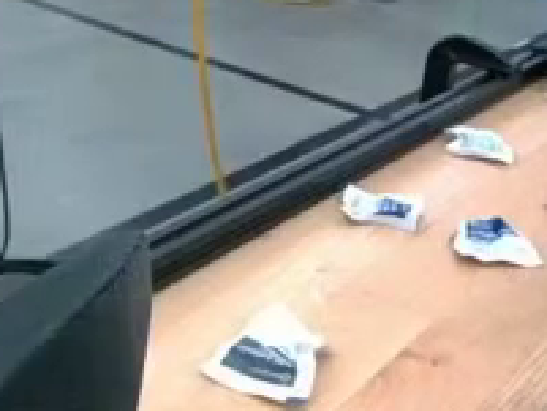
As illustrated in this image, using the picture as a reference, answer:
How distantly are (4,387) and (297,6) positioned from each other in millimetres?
3445

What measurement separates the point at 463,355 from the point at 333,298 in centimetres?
7.0

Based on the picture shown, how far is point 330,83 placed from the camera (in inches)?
105.66

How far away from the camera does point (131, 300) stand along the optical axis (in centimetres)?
10.0

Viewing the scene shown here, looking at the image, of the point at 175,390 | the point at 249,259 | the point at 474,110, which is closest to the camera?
the point at 175,390

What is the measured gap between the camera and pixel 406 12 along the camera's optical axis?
3437 millimetres

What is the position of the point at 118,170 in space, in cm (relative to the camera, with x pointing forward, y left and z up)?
(210.5, 36.3, 8.7)

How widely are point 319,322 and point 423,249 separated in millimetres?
99

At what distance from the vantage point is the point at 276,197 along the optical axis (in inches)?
19.78

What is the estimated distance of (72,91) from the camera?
2.511 metres

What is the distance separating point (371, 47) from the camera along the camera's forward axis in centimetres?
301.6

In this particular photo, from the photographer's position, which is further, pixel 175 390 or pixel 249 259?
pixel 249 259

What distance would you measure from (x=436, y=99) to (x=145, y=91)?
6.362 ft

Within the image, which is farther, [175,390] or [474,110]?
[474,110]

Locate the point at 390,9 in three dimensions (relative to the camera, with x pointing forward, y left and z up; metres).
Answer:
(3.463, -0.472, 0.787)

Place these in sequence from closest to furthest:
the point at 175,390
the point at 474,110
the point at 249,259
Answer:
1. the point at 175,390
2. the point at 249,259
3. the point at 474,110

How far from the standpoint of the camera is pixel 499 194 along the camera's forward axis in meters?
0.564

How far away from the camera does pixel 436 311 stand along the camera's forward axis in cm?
43.5

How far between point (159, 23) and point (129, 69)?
413 mm

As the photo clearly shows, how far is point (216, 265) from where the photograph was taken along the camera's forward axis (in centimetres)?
45.7

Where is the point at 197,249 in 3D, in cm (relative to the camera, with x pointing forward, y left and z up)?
(45.4, 3.8, -2.1)

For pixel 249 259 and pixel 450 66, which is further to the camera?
pixel 450 66

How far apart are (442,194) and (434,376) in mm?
191
